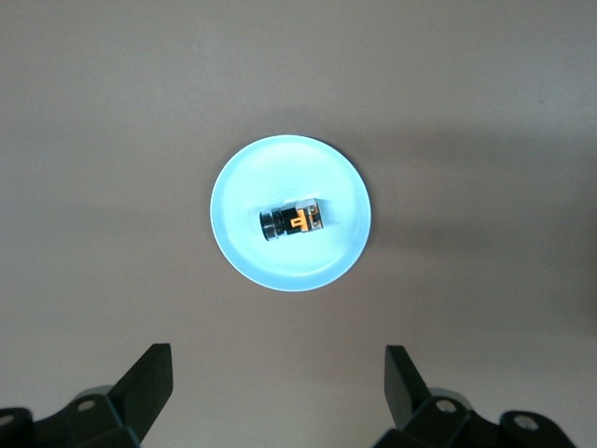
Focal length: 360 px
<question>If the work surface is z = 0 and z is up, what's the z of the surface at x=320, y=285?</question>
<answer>It's 0.019 m up.</answer>
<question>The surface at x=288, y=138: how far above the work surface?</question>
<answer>Its height is 0.015 m.</answer>
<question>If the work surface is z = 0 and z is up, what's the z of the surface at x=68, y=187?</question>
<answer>Its height is 0.000 m.</answer>
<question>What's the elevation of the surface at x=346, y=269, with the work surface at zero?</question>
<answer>It's 0.019 m up.</answer>
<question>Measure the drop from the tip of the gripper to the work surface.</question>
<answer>I'd estimate 0.278 m.</answer>
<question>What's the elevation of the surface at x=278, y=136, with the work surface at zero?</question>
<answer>Its height is 0.017 m.</answer>
